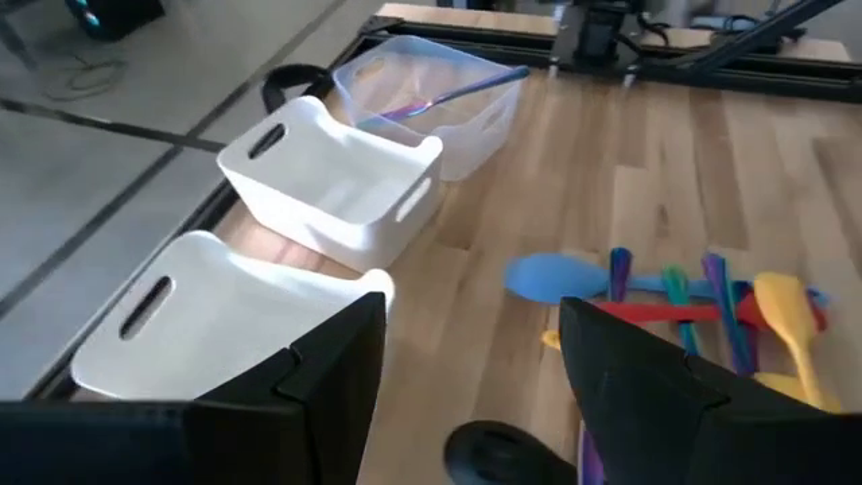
Is the fingertip distance to the yellow utensil seen at (779, 288) shorter than 800 millimetres? Answer yes or no.
Yes.

